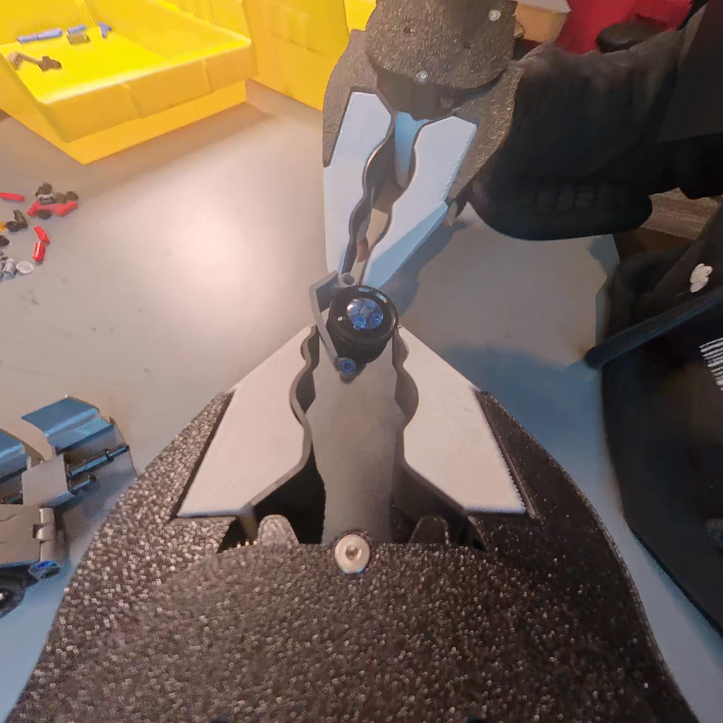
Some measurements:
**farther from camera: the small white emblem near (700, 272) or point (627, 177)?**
point (627, 177)

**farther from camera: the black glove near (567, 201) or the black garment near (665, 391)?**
black glove

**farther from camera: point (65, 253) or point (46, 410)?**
point (65, 253)

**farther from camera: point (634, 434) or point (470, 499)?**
point (634, 434)

